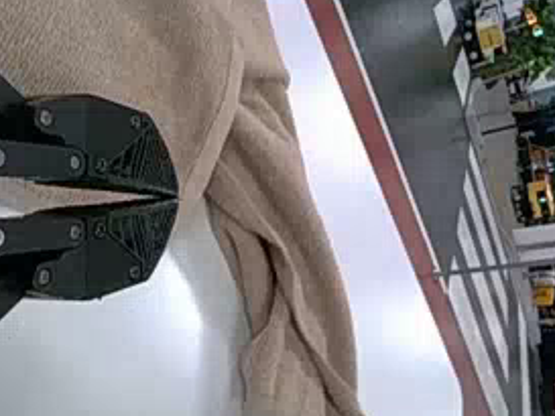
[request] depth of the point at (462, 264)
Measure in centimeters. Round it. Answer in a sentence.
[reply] The camera is separated from the point at (462, 264) by 430 centimeters.
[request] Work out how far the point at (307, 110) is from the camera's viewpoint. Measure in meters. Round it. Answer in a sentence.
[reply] From where the picture was taken, the point at (307, 110) is about 0.47 meters away.
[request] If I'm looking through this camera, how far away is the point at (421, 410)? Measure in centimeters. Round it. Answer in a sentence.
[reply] The distance from the camera to the point at (421, 410) is 57 centimeters.
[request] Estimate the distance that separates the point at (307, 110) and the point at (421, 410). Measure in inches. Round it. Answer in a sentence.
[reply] The vector from the point at (307, 110) to the point at (421, 410) has a length of 16 inches.
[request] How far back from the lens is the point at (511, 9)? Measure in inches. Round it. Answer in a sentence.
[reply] The distance from the camera to the point at (511, 9) is 405 inches.
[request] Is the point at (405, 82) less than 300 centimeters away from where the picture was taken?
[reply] Nope
